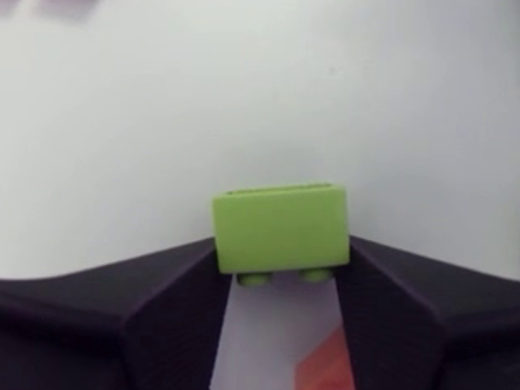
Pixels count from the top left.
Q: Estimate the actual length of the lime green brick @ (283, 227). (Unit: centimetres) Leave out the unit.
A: 3.1
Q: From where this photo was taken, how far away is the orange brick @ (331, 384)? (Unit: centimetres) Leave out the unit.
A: 9.1
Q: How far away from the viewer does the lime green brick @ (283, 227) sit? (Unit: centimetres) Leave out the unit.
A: 8.5
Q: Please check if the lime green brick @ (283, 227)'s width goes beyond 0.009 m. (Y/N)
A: Y.
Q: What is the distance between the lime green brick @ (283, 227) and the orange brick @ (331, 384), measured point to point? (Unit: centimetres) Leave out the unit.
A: 5.2
